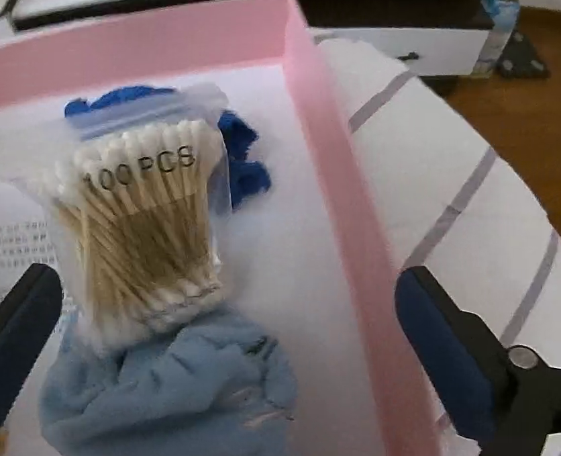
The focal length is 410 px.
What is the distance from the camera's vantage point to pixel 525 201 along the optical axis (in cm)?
20.0

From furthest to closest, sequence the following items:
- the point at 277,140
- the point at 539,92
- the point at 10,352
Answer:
the point at 539,92
the point at 277,140
the point at 10,352

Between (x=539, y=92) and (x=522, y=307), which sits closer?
(x=522, y=307)

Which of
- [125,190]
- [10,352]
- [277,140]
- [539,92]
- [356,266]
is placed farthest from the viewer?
[539,92]

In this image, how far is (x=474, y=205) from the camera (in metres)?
0.20

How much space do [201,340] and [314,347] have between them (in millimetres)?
59

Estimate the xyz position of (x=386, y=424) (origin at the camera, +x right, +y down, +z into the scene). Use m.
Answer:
(0.045, 0.081, 0.153)

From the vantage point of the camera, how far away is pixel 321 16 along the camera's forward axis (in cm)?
90.1

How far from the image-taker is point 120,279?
0.13m

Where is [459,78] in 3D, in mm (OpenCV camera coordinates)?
(614, -467, 1228)

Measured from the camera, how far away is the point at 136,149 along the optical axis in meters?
0.12

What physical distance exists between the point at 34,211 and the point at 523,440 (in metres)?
0.21

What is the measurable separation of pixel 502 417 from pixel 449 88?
1.34 meters

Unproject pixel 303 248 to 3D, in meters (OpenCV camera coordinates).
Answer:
(0.010, 0.009, 0.186)

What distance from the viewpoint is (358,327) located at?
171 mm

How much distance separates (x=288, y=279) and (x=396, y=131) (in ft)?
0.33

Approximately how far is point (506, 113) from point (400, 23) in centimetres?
54.0

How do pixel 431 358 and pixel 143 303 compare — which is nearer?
pixel 431 358

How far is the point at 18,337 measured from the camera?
76 millimetres

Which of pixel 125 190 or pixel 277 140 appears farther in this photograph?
pixel 277 140

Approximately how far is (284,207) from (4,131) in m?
0.17

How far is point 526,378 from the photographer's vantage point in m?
0.07

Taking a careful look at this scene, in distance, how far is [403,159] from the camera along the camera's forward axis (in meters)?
0.20
